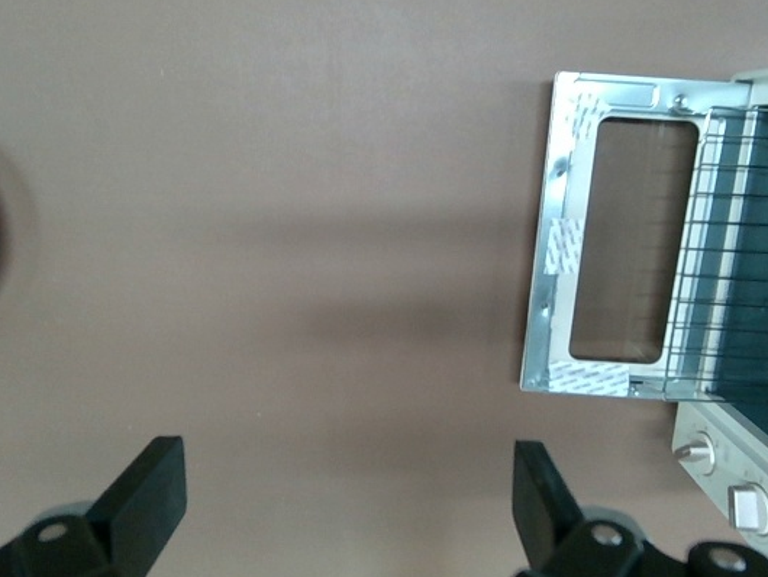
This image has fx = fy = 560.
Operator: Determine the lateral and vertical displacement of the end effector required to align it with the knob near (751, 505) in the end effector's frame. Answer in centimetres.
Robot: right by 27.4 cm / down by 16.9 cm
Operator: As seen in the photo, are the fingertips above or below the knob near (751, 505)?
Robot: above
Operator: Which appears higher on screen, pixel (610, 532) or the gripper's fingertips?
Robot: the gripper's fingertips
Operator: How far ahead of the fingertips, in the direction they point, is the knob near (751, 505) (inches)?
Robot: about 9.4 in
